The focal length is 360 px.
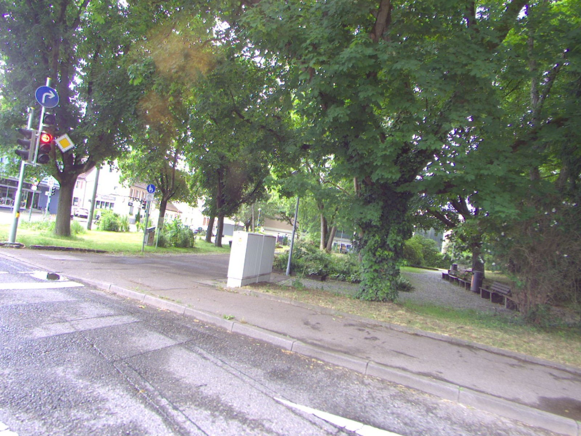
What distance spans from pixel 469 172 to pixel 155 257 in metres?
12.6

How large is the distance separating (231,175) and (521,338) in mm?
19927

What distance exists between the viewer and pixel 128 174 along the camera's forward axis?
1056 inches

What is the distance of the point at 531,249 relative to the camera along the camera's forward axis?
8119 mm

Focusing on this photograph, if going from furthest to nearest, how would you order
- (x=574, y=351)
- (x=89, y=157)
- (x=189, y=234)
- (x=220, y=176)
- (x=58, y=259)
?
(x=220, y=176) > (x=189, y=234) > (x=89, y=157) > (x=58, y=259) > (x=574, y=351)

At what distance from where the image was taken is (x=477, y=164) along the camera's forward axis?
6400 mm

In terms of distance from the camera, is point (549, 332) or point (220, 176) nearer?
point (549, 332)

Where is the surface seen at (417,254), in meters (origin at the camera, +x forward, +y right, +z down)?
(40.40, 14.12, 3.96)

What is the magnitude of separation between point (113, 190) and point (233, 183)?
40.9m

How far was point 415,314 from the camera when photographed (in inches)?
321

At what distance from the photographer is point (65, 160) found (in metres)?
15.3

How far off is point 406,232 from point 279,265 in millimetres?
7257

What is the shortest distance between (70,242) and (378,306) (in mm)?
12606

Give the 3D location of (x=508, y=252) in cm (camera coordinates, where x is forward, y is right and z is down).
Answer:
(717, 429, 65)

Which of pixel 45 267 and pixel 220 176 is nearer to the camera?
pixel 45 267

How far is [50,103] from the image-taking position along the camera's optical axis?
10511 mm

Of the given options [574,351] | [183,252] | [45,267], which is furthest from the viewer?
[183,252]

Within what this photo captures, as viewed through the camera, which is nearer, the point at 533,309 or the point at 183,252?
the point at 533,309

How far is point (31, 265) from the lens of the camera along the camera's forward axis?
323 inches

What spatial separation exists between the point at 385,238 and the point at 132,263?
7.90 metres

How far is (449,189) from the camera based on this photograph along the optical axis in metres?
8.17

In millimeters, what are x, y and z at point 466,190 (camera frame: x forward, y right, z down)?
(6958, 3362, -495)

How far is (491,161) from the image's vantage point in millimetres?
6825
